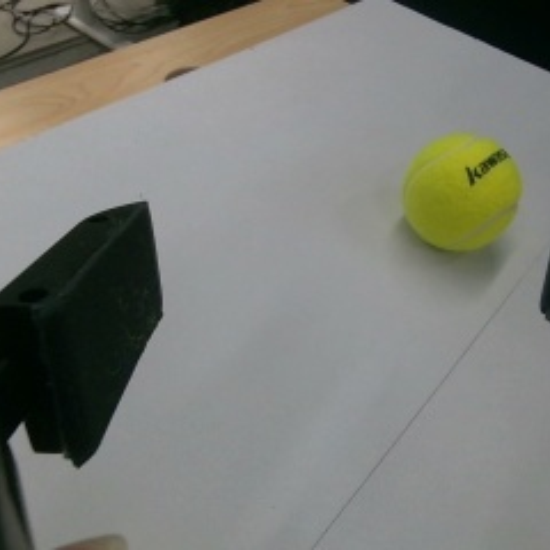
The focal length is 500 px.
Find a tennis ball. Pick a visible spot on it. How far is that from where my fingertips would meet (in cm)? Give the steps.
Where the fingertips would meet: pixel (342, 253), depth ≈ 10.8 cm
Tennis ball: pixel (464, 184), depth ≈ 25.6 cm
Forward = object depth - fingertip depth = 25.6 - 10.8 = 14.8 cm
Right of the fingertips ≈ 6.9 cm
Down from the fingertips ≈ -4.2 cm
Distance = √(forward² + right² + down²) = √(14.8² + 6.9² + (-4.2)²) = 16.9 cm
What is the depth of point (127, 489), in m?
0.194
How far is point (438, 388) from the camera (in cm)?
24.1
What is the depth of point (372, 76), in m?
0.433
